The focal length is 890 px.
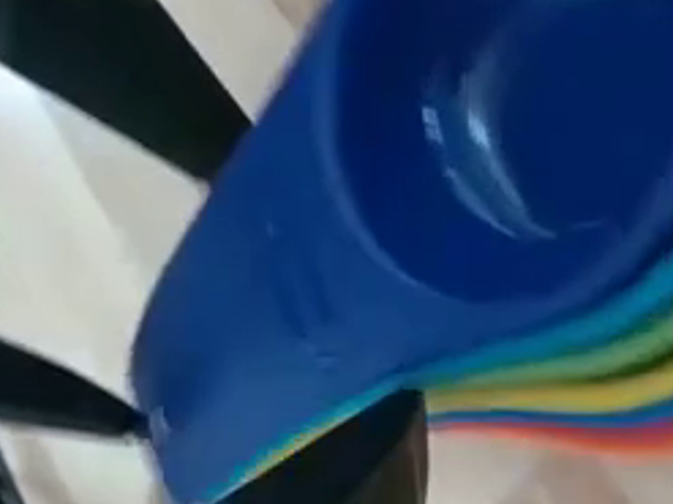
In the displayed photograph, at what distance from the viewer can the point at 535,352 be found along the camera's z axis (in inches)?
4.23

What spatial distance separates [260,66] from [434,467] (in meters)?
0.110

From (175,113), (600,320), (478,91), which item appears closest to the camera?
(600,320)

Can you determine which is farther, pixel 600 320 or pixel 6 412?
pixel 6 412

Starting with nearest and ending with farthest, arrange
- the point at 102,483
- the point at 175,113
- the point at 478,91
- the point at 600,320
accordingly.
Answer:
the point at 600,320, the point at 478,91, the point at 175,113, the point at 102,483

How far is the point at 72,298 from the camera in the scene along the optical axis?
11.74 inches

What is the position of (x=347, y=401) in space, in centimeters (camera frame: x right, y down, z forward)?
(0.2, 2.0, 12.0)

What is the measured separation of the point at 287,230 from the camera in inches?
4.96

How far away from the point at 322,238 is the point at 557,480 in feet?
0.269

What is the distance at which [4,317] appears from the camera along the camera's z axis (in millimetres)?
327

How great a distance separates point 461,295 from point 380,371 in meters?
0.015

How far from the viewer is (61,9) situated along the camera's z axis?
0.514 feet

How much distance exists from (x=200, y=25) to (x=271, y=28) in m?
0.029

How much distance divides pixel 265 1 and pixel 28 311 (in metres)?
0.141

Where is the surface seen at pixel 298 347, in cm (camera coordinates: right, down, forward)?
(-0.5, 1.3, 12.5)

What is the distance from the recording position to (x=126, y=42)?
15.6cm

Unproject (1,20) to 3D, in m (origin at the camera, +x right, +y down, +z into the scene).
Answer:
(-0.054, -0.039, 0.167)

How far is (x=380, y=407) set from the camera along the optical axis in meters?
0.101

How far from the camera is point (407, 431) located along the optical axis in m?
0.094

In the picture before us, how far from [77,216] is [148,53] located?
0.149m

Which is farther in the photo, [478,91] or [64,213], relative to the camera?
[64,213]

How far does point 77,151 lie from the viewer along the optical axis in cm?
29.7

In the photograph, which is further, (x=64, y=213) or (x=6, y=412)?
(x=64, y=213)
